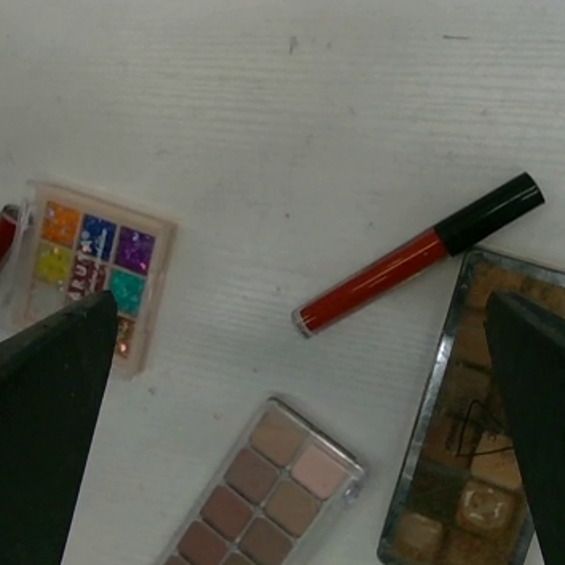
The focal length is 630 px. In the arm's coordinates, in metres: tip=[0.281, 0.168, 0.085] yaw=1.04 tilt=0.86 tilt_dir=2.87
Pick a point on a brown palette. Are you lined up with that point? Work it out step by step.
Brown palette: at (288, 478)
Spot straight below the gripper: (370, 270)
Error right in the picture: about -0.036 m
Error up in the picture: about -0.086 m
Picture right, in the arm's axes = (cos(yaw), sin(yaw)) = (cos(1.04), sin(1.04)) = (0.506, 0.862)
Picture up, in the arm's axes = (-sin(yaw), cos(yaw)) = (-0.862, 0.506)
Move = error right * picture right + error up * picture up = -0.036 * (0.506, 0.862) + (-0.086) * (-0.862, 0.506) = (0.056, -0.075) m
New position = tip + move = (0.281, 0.168) + (0.056, -0.075) = (0.337, 0.093) m
Distance to move = sqrt(0.056^2 + (-0.075)^2) = 0.094 m
Lined up (within 0.02 m)? 0.094 >= 0.02, so no
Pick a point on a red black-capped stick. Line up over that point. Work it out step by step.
Red black-capped stick: at (462, 230)
Spot straight below the gripper: (370, 270)
Error right in the picture: about 0.034 m
Error up in the picture: about 0.015 m
Picture right, in the arm's axes = (cos(yaw), sin(yaw)) = (cos(1.04), sin(1.04)) = (0.506, 0.862)
Picture up, in the arm's axes = (-sin(yaw), cos(yaw)) = (-0.862, 0.506)
Move = error right * picture right + error up * picture up = 0.034 * (0.506, 0.862) + 0.015 * (-0.862, 0.506) = (0.004, 0.037) m
New position = tip + move = (0.281, 0.168) + (0.004, 0.037) = (0.285, 0.205) m
Distance to move = sqrt(0.004^2 + 0.037^2) = 0.037 m
Already lined up (within 0.02 m)? 0.037 >= 0.02, so no
